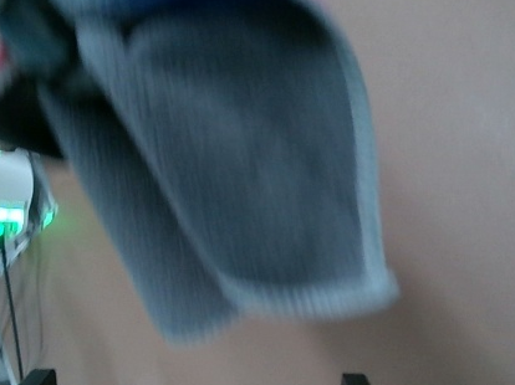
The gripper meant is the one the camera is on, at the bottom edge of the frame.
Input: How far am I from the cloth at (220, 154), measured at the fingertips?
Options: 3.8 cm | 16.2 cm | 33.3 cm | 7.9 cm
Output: 7.9 cm
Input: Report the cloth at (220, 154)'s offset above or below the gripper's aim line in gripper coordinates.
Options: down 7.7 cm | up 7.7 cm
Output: up 7.7 cm
